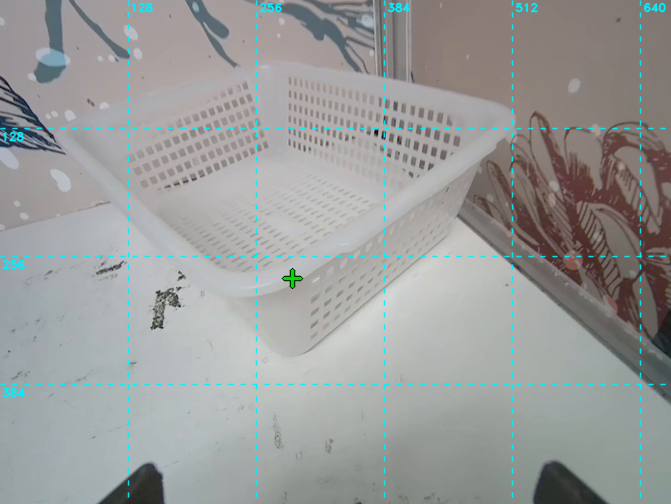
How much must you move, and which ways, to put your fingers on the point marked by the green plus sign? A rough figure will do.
Shift 2 centimetres left, 0 centimetres up and 9 centimetres forward.

